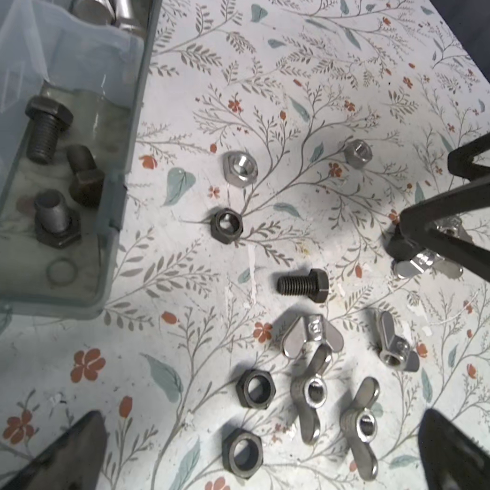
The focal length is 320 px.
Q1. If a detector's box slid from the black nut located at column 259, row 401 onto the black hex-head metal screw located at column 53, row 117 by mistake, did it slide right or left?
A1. left

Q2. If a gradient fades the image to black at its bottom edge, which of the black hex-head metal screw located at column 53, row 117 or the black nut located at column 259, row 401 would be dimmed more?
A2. the black nut

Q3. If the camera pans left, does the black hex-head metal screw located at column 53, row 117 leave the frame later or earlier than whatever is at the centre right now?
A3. later

